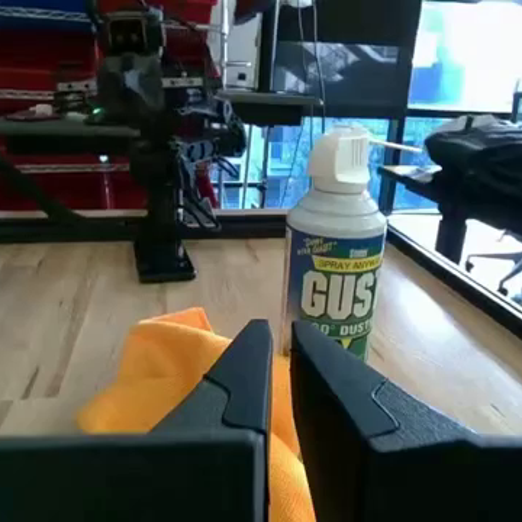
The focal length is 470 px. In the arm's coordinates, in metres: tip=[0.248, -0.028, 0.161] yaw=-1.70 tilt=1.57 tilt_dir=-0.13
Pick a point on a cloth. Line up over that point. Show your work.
Cloth: pixel (173, 347)
Going straight down, the gripper lands: below the image
Gap right in the image ≈ -0.058 m
Gap up in the image ≈ 0.195 m
Image right, in the arm's axes = (cos(yaw), sin(yaw)) = (cos(-1.70), sin(-1.70)) = (-0.129, -0.992)
Image up, in the arm's axes = (-sin(yaw), cos(yaw)) = (0.992, -0.129)
Move = gap right × image right + gap up × image up = -0.058 × (-0.129, -0.992) + 0.195 × (0.992, -0.129) = (0.201, 0.032) m
New position = tip + move = (0.248, -0.028) + (0.201, 0.032) = (0.449, 0.004) m
Distance to move = √(0.201² + 0.032²) = 0.204 m
Already lined up (within 0.02 m)? 0.204 ≥ 0.02, so no
